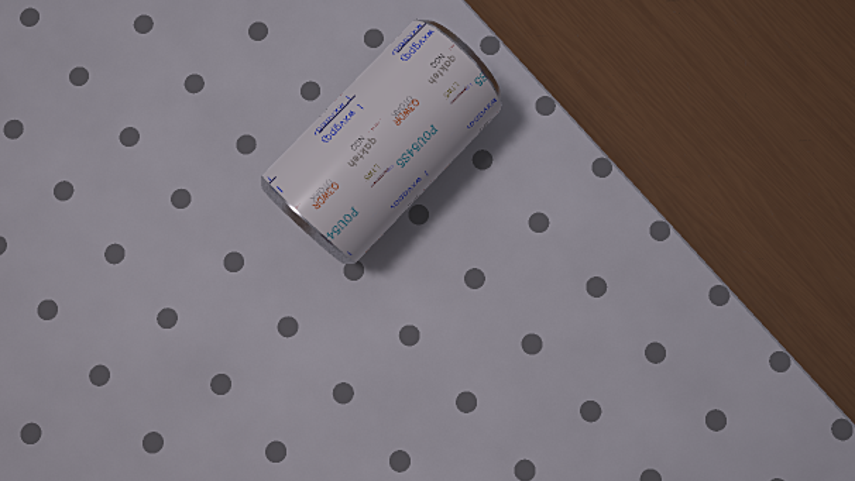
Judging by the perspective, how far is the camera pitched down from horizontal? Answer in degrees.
83
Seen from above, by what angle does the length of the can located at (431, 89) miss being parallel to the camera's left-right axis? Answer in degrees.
47
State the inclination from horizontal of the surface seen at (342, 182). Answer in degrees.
13
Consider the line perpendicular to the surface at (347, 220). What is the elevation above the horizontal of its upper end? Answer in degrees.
51
